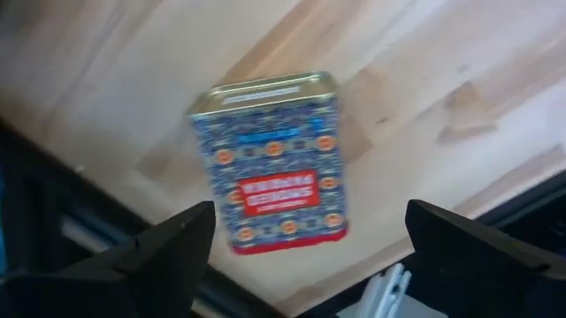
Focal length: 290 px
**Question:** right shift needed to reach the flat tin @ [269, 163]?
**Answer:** nope

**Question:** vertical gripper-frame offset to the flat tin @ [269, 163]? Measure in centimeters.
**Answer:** up by 1.2 cm

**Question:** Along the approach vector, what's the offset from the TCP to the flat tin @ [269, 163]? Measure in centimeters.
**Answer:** roughly 1.9 cm

